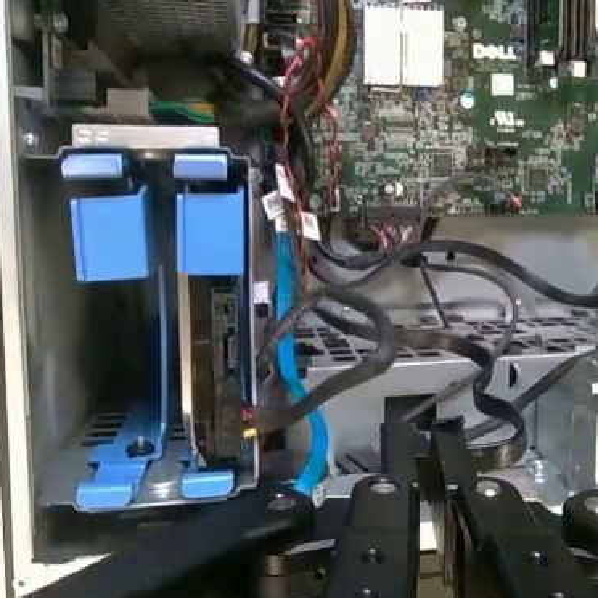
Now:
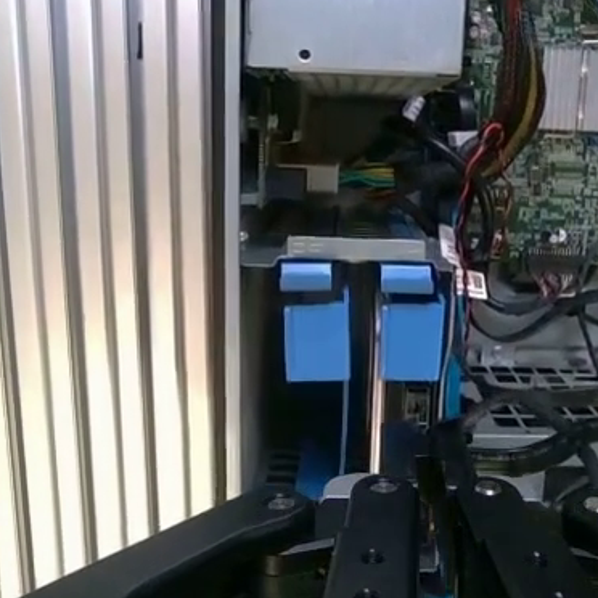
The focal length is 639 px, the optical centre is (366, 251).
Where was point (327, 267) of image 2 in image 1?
[116, 157]
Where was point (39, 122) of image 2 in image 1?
out of view
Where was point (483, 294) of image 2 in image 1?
[316, 237]
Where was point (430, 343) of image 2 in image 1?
[230, 235]
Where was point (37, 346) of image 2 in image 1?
out of view
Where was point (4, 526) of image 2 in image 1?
out of view
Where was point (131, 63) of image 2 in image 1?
out of view
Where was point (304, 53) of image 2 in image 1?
out of view
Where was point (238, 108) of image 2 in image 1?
out of view
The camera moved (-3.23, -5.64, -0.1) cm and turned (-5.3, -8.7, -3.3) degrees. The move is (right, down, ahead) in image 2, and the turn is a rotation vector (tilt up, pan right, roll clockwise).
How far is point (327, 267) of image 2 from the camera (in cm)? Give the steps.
Match in image 1: (116, 157)
Lens distortion: small
Without the rotation = (116, 157) rotated by (5.3, 8.7, 3.3) degrees = (226, 90)
Shift in y = 90 - 267 = -177 px
Pixels from centre = 90 - 251 = -161 px
Depth = (focal length · move down - pixels from centre · move ahead) / shift = (639 · (-5.64) - (-161) · (-0.1)) / (-177) = (-3603.96 - 16.1) / (-177) = -3620.06 / (-177) = 20.5 cm
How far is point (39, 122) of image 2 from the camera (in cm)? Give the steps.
Match in image 1: out of view, so can't triangulate
Estimated depth ≈ 33.8 cm
